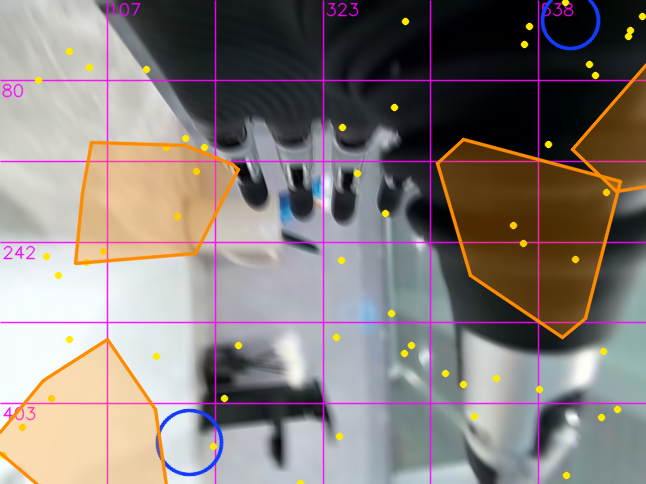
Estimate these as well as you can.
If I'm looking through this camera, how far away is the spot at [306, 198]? ~0.179 m
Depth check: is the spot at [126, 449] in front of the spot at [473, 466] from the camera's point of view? no
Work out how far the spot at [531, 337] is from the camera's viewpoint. ~0.070 m
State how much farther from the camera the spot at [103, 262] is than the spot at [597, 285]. ~0.210 m
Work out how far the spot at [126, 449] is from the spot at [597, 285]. ~0.481 m
